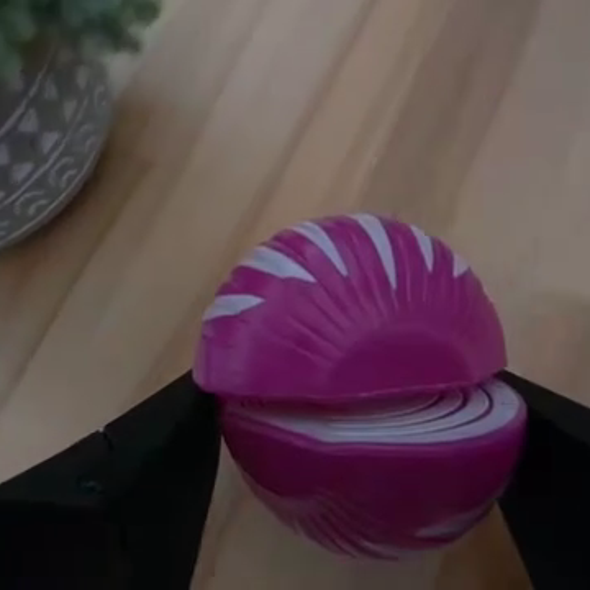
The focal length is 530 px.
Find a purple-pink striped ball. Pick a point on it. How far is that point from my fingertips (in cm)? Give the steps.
Where the fingertips would meet: pixel (346, 392), depth ≈ 11.0 cm
Purple-pink striped ball: pixel (351, 369), depth ≈ 7.9 cm
Ahead = object depth - fingertip depth = 7.9 - 11.0 = -3.1 cm
Right of the fingertips ≈ -0.2 cm
Down from the fingertips ≈ -0.9 cm
Total distance = √(ahead² + right² + down²) = √((-3.1)² + (-0.2)² + (-0.9)²) = 3.2 cm
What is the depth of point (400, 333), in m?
0.081
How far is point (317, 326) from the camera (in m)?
0.081
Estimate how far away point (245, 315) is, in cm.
8.5
